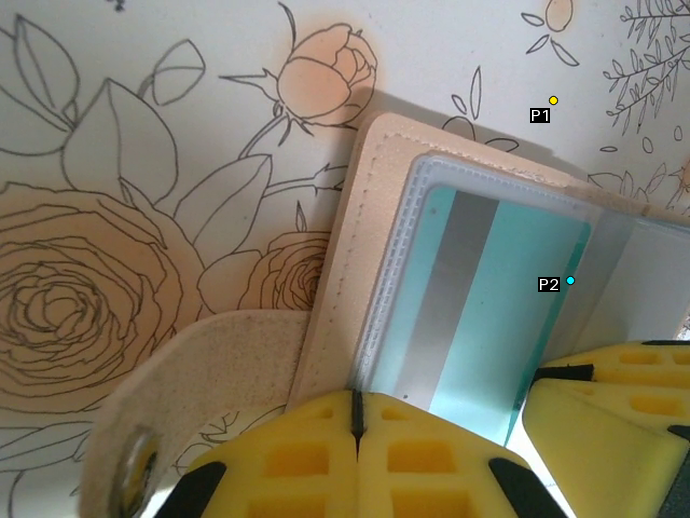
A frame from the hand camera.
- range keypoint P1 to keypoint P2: 5 centimeters
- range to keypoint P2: 11 centimeters
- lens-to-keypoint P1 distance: 10 centimeters
